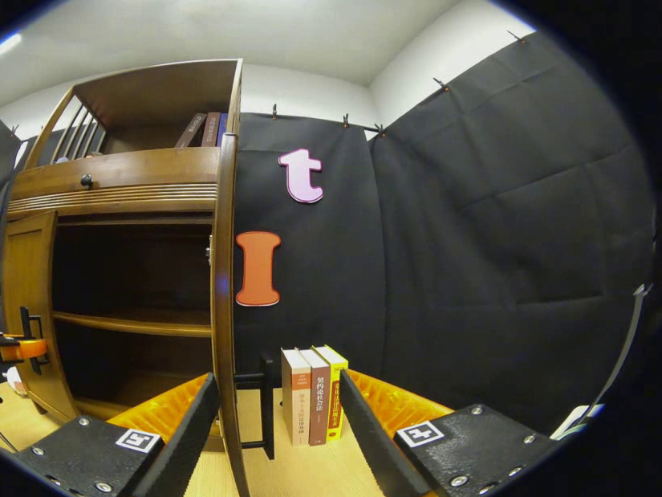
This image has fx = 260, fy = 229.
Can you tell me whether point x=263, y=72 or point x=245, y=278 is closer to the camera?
Point x=245, y=278.
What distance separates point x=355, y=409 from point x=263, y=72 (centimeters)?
302.2 cm.
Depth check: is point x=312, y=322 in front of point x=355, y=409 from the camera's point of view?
No.
